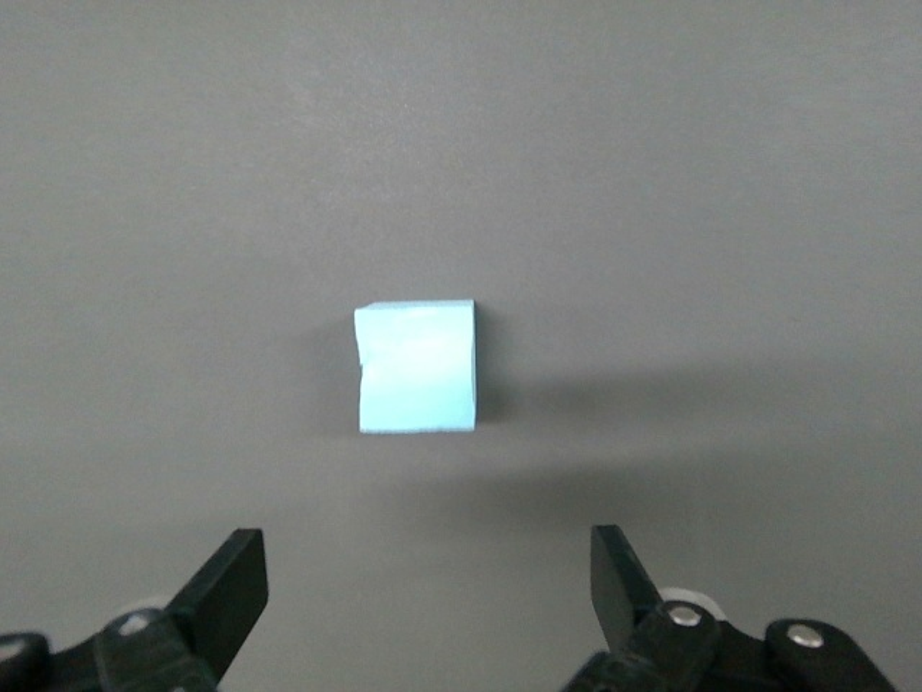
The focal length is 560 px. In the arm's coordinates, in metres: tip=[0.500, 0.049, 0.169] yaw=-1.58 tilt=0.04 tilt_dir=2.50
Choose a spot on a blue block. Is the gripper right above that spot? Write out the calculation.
Blue block: pixel (418, 359)
Spot straight below the gripper: (456, 419)
Error right in the image ≈ -0.014 m
Error up in the image ≈ 0.046 m
Image right, in the arm's axes = (cos(yaw), sin(yaw)) = (cos(-1.58), sin(-1.58)) = (-0.009, -1.000)
Image up, in the arm's axes = (-sin(yaw), cos(yaw)) = (1.000, -0.009)
Move = error right × image right + error up × image up = -0.014 × (-0.009, -1.000) + 0.046 × (1.000, -0.009) = (0.046, 0.014) m
Target = tip + move = (0.500, 0.049) + (0.046, 0.014) = (0.546, 0.063) m
Length of the move = √(0.046² + 0.014²) = 0.048 m
Lined up (within 0.02 m)? 0.048 ≥ 0.02, so no
